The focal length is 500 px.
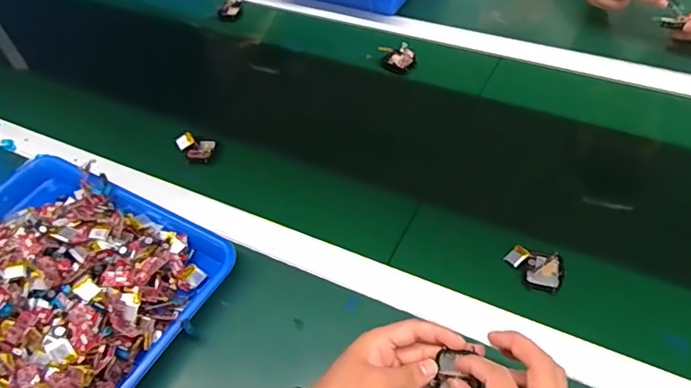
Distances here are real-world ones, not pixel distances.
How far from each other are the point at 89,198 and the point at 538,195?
0.973m

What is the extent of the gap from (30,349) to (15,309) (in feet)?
0.132

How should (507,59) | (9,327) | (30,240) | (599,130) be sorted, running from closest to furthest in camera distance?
(9,327) < (30,240) < (507,59) < (599,130)

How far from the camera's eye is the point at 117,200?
592 mm

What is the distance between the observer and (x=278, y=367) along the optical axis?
49.5cm

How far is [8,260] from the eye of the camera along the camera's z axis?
50.9 centimetres

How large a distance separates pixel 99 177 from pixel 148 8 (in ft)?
2.040

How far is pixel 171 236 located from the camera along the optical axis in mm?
562

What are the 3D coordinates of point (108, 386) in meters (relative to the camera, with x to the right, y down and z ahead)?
(-0.217, 0.177, 0.456)

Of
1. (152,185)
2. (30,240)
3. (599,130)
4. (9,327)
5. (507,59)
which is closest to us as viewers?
(9,327)

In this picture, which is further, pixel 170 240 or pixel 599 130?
pixel 599 130

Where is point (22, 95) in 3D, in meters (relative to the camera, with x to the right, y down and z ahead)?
(-0.918, -0.277, 1.487)

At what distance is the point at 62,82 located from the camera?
1.571 meters

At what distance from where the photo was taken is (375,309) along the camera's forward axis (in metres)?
0.503

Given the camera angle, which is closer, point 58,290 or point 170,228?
point 58,290

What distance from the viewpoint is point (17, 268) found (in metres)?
0.497

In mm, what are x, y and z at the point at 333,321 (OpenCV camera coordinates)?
(-12, 130, 506)

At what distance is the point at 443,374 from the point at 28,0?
4.707 ft

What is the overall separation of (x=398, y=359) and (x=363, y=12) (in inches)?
24.56

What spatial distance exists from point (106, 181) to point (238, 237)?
0.168 m

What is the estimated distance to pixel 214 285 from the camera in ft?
1.663

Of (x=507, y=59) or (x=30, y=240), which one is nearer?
(x=30, y=240)

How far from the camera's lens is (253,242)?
1.873ft
